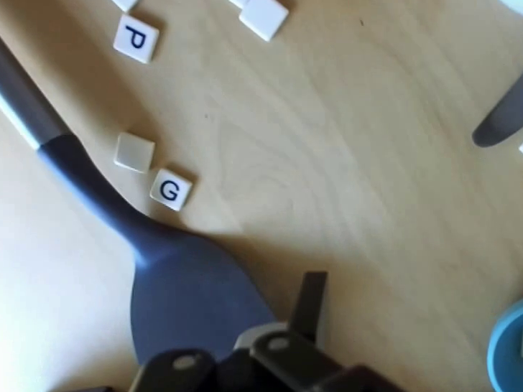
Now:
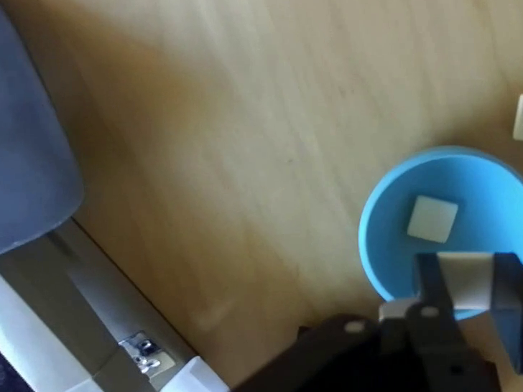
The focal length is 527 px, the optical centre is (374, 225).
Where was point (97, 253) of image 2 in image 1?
out of view
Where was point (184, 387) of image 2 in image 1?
out of view
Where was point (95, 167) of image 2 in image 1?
hidden
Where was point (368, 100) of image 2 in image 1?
[474, 269]
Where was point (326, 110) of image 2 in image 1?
[445, 281]
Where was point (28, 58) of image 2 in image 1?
[251, 288]
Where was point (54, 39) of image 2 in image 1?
[262, 270]
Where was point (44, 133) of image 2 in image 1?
hidden
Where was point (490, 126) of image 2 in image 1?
out of view
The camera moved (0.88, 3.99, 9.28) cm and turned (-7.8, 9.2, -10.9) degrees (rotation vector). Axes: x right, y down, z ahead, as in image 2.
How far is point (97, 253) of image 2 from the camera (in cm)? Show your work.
In image 1: out of view, so can't triangulate
Depth ~ 24.1 cm
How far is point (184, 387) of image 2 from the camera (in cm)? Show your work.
In image 1: out of view, so can't triangulate
Depth ~ 26.4 cm
